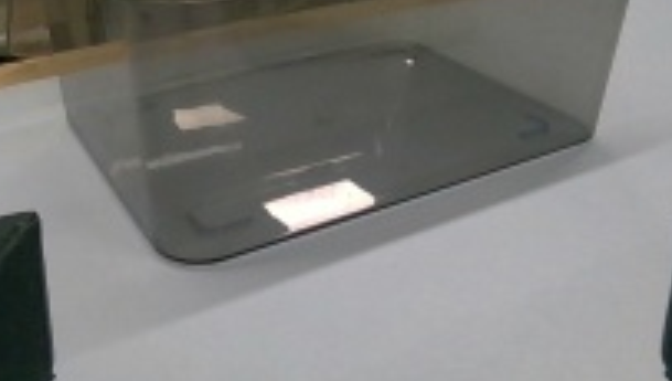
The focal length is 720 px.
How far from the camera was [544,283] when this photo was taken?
0.849ft

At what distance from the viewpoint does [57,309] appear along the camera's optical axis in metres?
0.235

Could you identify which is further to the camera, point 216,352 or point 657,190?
point 657,190

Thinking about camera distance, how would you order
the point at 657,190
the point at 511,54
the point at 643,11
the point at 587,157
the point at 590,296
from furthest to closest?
the point at 643,11, the point at 587,157, the point at 657,190, the point at 511,54, the point at 590,296

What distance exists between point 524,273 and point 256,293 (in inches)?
3.80

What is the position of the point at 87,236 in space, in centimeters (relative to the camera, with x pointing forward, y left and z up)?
(27.3, 9.7, -1.8)

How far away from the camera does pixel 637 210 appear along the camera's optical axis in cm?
30.2

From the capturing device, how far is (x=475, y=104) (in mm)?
295

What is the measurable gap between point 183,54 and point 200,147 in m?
0.033

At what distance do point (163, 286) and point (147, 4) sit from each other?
9.8 cm

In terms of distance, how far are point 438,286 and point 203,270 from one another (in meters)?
0.084

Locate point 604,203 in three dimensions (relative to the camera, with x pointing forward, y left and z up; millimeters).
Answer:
(306, -110, -6)

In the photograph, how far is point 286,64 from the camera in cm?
23.5

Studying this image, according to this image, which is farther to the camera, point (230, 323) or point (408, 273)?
point (408, 273)

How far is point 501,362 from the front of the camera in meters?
0.223

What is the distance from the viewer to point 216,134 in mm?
234

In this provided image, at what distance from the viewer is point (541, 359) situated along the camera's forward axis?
8.85 inches
